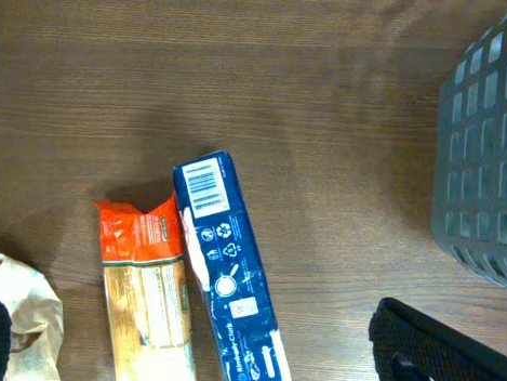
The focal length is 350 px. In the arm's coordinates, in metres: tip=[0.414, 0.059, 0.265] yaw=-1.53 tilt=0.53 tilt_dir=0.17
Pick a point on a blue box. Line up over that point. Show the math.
Blue box: at (218, 234)
Going straight down, the gripper lands at: (217, 253)
Error right in the image ≈ 0.002 m
Error up in the image ≈ 0.016 m
Image right, in the arm's axes = (cos(yaw), sin(yaw)) = (cos(-1.53), sin(-1.53)) = (0.041, -0.999)
Image up, in the arm's axes = (-sin(yaw), cos(yaw)) = (0.999, 0.041)
Move = error right × image right + error up × image up = 0.002 × (0.041, -0.999) + 0.016 × (0.999, 0.041) = (0.016, -0.001) m
New position = tip + move = (0.414, 0.059) + (0.016, -0.001) = (0.430, 0.058) m
Length of the move = √(0.016² + (-0.001)²) = 0.016 m
Lined up before moving (within 0.02 m)? 0.016 < 0.02, so yes
